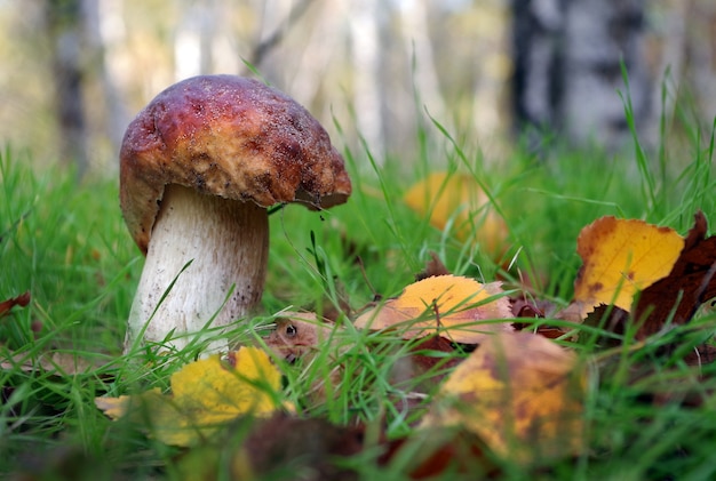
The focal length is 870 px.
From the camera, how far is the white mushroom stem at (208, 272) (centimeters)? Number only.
35
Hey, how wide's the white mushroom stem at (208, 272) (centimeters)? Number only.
5
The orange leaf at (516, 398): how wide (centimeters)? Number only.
4
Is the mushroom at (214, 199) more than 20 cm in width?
no
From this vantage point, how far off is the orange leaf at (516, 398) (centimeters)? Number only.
23
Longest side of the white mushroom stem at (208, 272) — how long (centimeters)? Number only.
8
